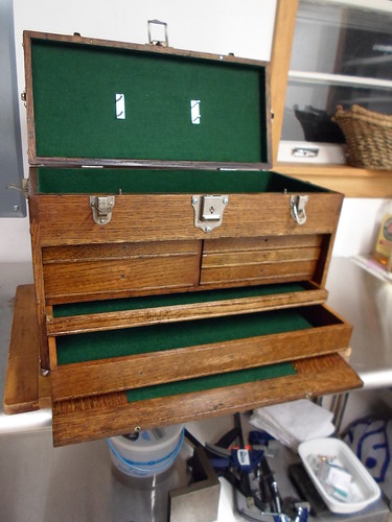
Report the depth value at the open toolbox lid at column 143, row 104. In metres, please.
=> ~1.148 metres.
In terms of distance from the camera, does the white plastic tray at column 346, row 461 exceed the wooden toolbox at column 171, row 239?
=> Yes.
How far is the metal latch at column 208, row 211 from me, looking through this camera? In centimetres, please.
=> ~94.8 centimetres.
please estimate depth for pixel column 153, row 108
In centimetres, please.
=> ~115.5 centimetres.
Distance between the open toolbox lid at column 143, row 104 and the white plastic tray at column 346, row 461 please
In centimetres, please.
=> ~93.6 centimetres.
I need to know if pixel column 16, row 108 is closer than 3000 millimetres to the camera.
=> Yes.
